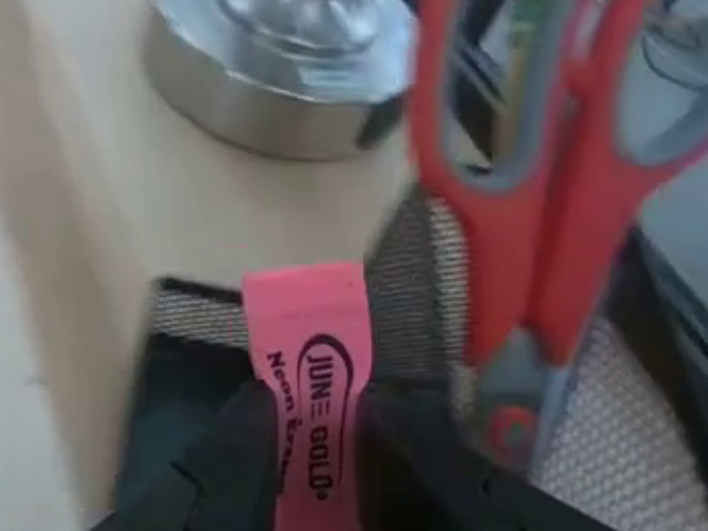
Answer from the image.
- From where the camera is, is the spot at pixel (214, 160) the more distant one compared to the spot at pixel (312, 398)?
- Yes.
- For this photo, is the spot at pixel (56, 445) or the spot at pixel (665, 244) closer to the camera? Reply in plain English.
- The nearer one is the spot at pixel (56, 445).
- The spot at pixel (255, 474) — depth? Reply in plain English.
- I'd estimate 71mm.
- I need to know which of the spot at pixel (386, 72) and the spot at pixel (195, 228) is farther from the camera. Reply in plain English.
- the spot at pixel (386, 72)
- Taking depth into account, what's the distance between the spot at pixel (56, 445) and the spot at pixel (386, 72)? Reply in plain English.
- Close to 206mm.
- Please compute the straight-line distance between the spot at pixel (195, 228) and the spot at pixel (312, 398). Reply in plain English.
- Close to 159mm.
